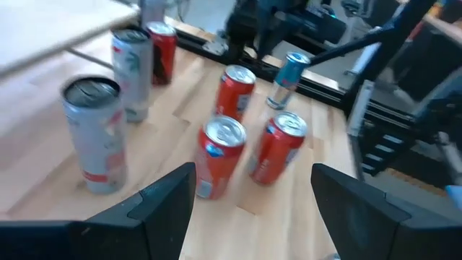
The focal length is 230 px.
**Question:** If a person described the red can located at (284,133) as being to the left of the silver can located at (132,42) here, did they get it right?
**Answer:** No.

**Question:** If a scanner bar swept this photo starting at its right side, which would it pass over sooner, the red can located at (284,133) or the silver can located at (132,42)?
**Answer:** The red can.

